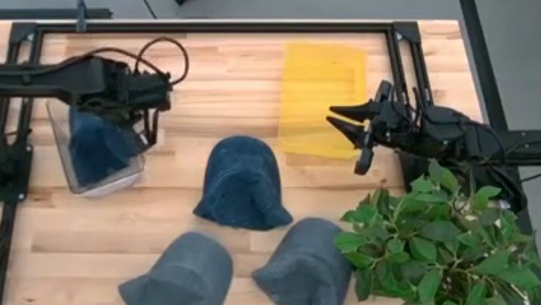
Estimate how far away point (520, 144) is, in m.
0.84
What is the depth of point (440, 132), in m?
0.78
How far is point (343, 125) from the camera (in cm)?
90.1
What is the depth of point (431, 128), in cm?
78.9
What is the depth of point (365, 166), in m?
0.85
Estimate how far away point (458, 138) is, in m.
0.84
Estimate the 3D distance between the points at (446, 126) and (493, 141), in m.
0.13
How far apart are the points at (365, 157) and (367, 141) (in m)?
0.05
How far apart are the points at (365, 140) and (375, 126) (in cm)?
3.6
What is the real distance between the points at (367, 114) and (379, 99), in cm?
3.9
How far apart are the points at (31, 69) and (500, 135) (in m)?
0.80
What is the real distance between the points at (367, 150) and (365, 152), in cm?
0.4
